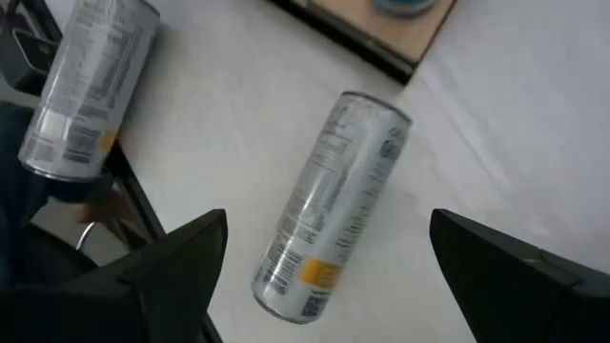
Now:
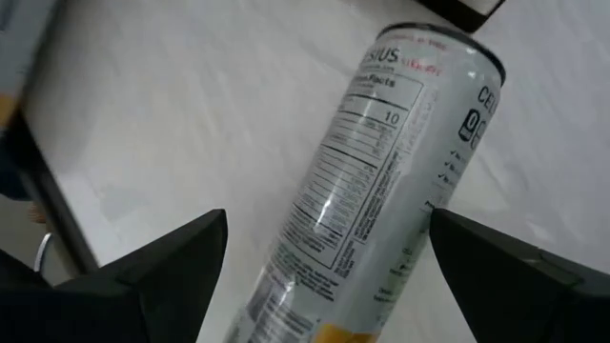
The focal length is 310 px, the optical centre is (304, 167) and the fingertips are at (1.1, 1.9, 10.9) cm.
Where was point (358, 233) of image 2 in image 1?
[326, 207]
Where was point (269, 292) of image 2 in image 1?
[279, 243]
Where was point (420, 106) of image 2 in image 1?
[359, 138]
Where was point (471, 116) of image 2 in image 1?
[387, 144]
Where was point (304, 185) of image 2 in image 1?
[299, 183]
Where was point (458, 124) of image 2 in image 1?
[379, 148]
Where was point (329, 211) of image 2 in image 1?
[311, 197]
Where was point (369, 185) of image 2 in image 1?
[332, 181]
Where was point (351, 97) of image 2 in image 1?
[324, 133]
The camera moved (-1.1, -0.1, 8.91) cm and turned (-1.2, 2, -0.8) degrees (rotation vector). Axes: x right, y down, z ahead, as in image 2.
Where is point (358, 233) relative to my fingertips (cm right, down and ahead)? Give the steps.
Same point in image 1: (326, 207)
Lens distortion: small
Corrected for the turn = (326, 207) rotated by (1.2, -2, 0.8) degrees = (315, 201)
Parallax in x = 315 - 358 = -43 px
Pixels from centre = 315 - 304 = 11 px
Depth = (focal length * move right - pixels from centre * move ahead) / parallax = (310 * (-1.1) - 11 * 8.91) / (-43) = (-341 - 98.01) / (-43) = -439.01 / (-43) = 10.2 cm
Right of the camera = (x - centre x) * depth / focal length = (358 - 304) * 10.2 / 310 = 1.8 cm
Down from the camera = (y - centre y) * depth / focal length = (233 - 167) * 10.2 / 310 = 2.2 cm
From the fingertips = (right, down, depth) - fingertips = (1.8, 2.2, 10.2) - (1.1, 1.9, 10.9) = (0.7, 0.3, -0.7) cm
Between the fingers? yes
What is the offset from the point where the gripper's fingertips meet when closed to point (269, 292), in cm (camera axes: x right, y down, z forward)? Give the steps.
Same point in image 1: (279, 243)
Lens distortion: small
Corrected for the turn = (279, 243) rotated by (1.2, -2, 0.8) degrees = (267, 236)
Parallax in y = 236 - 292 = -56 px
Pixels from centre = 236 - 167 = 69 px
Depth = (focal length * move down - pixels from centre * move ahead) / parallax = (310 * (-0.1) - 69 * 8.91) / (-56) = (-31 - 614.79) / (-56) = -645.79 / (-56) = 11.5 cm
Right of the camera = (x - centre x) * depth / focal length = (269 - 304) * 11.5 / 310 = -1.3 cm
Down from the camera = (y - centre y) * depth / focal length = (292 - 167) * 11.5 / 310 = 4.6 cm
From the fingertips = (right, down, depth) - fingertips = (-1.3, 4.6, 11.5) - (1.1, 1.9, 10.9) = (-2.4, 2.7, 0.6) cm
Between the fingers? no
